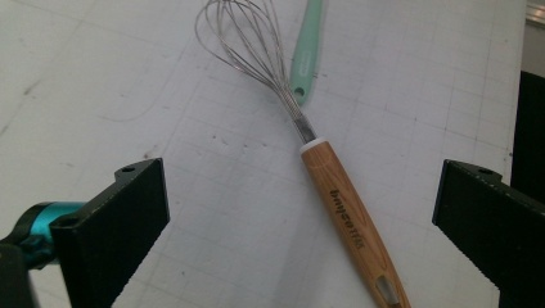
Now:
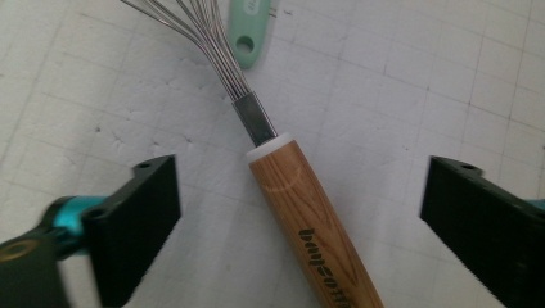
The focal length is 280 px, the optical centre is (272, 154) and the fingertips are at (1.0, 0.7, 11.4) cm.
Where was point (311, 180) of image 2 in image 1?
[337, 162]
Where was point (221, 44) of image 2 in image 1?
[286, 89]
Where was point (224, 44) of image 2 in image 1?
[288, 89]
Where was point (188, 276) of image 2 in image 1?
[260, 224]
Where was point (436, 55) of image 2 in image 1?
[420, 99]
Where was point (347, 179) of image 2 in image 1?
[362, 172]
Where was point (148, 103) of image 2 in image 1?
[242, 123]
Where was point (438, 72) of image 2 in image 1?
[422, 109]
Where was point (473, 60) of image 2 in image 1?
[447, 102]
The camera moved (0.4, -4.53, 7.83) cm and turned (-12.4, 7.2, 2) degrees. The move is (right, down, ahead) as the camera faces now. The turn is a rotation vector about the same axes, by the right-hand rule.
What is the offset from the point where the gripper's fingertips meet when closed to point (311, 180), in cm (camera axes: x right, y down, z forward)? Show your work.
Match in image 1: (337, 162)
Lens distortion: small
Corrected for the turn = (337, 162) rotated by (12.4, -7.2, -2) degrees = (301, 100)
Parallax in y = 100 − 180 = -80 px
Pixels from centre = 100 − 154 = -54 px
Depth = (focal length × move down − pixels from centre × move ahead) ÷ parallax = (280 × (-4.53) − (-54) × 7.83) ÷ (-80) = (-1268.4 − (-422.82)) ÷ (-80) = -845.58 ÷ (-80) = 10.6 cm
Right of the camera = (x − centre x) × depth ÷ focal length = (311 − 272) × 10.6 ÷ 280 = 1.5 cm
Down from the camera = (y − centre y) × depth ÷ focal length = (180 − 154) × 10.6 ÷ 280 = 1.0 cm
From the fingertips = (right, down, depth) − fingertips = (1.5, 1.0, 10.6) − (1.0, 0.7, 11.4) = (0.5, 0.3, -0.8) cm
Between the fingers? yes
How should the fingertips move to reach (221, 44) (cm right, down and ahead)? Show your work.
Match in image 1: (286, 89)
Lens distortion: small
Corrected for the turn = (286, 89) rotated by (12.4, -7.2, -2) degrees = (247, 20)
Parallax in x = 247 − 221 = 26 px
Pixels from centre = 247 − 272 = -25 px
Depth = (focal length × move right − pixels from centre × move ahead) ÷ parallax = (280 × 0.4 − (-25) × 7.83) ÷ 26 = (112 − (-195.75)) ÷ 26 = 307.75 ÷ 26 = 11.8 cm
Right of the camera = (x − centre x) × depth ÷ focal length = (221 − 272) × 11.8 ÷ 280 = -2.1 cm
Down from the camera = (y − centre y) × depth ÷ focal length = (44 − 154) × 11.8 ÷ 280 = -4.6 cm
From the fingertips = (right, down, depth) − fingertips = (-2.1, -4.6, 11.8) − (1.0, 0.7, 11.4) = (-3.1, -5.3, 0.4) cm
Between the fingers? no
